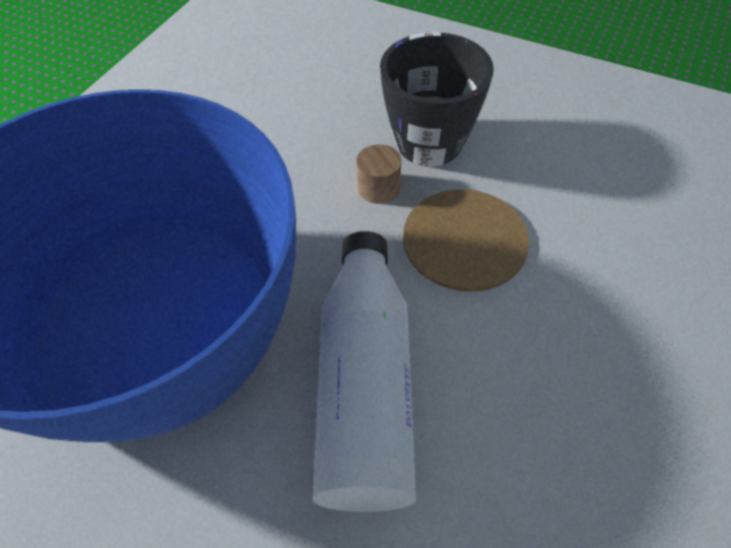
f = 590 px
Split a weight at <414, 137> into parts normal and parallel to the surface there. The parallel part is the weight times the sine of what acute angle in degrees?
78

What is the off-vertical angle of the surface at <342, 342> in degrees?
63

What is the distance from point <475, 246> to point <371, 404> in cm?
16.1

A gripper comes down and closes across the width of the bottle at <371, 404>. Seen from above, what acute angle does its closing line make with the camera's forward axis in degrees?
90

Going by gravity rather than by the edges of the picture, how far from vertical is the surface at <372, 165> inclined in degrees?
90

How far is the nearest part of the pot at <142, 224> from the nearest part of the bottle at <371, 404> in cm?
2.2

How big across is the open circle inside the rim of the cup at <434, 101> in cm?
7.1

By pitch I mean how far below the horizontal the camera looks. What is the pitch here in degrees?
56

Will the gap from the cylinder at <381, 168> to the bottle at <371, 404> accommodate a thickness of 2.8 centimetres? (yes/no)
Yes.

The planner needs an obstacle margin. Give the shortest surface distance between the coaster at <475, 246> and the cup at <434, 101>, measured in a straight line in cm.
2.8

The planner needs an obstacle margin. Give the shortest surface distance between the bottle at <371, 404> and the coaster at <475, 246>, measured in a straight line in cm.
2.3

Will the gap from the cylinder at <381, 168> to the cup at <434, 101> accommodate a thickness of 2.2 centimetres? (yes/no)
No.

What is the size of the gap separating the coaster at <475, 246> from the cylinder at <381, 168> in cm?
1.9

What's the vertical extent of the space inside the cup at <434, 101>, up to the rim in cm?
6.6

